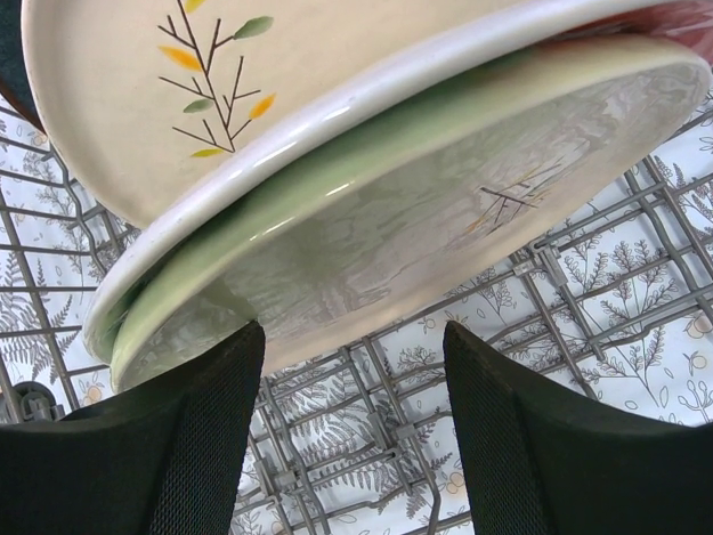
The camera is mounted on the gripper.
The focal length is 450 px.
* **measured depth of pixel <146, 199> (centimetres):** 19.6
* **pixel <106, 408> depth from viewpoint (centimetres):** 7.7
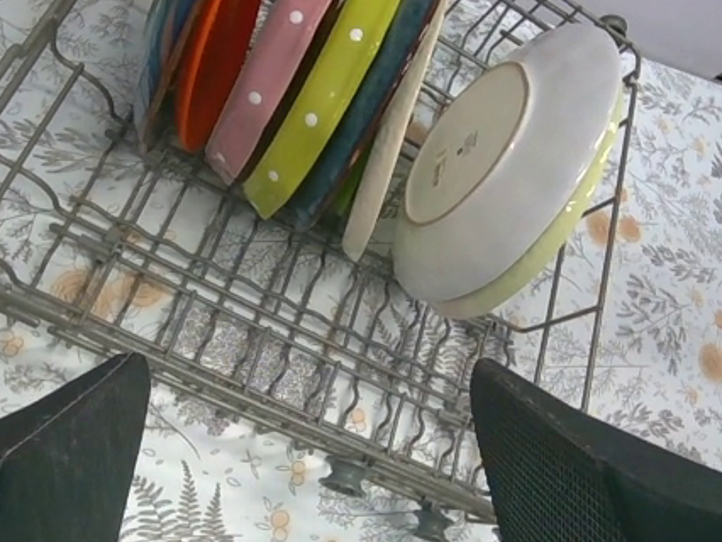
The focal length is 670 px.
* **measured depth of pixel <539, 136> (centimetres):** 39.8
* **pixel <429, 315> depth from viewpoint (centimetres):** 54.8
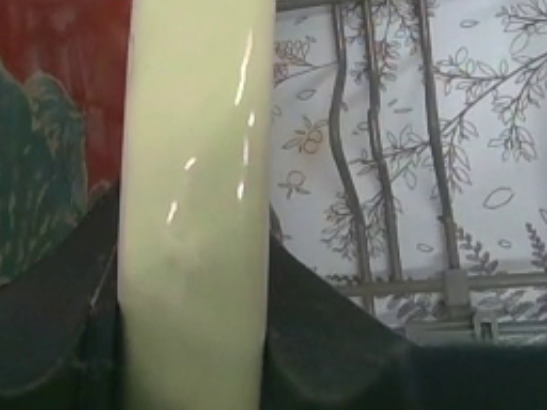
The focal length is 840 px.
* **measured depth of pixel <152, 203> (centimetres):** 8.7
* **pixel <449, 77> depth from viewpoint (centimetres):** 29.4
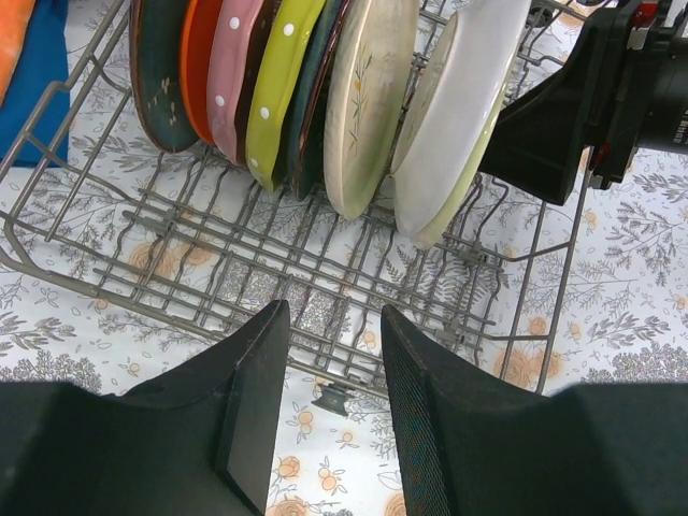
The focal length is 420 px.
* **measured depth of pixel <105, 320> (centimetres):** 36.6
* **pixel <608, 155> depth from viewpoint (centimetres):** 23.1
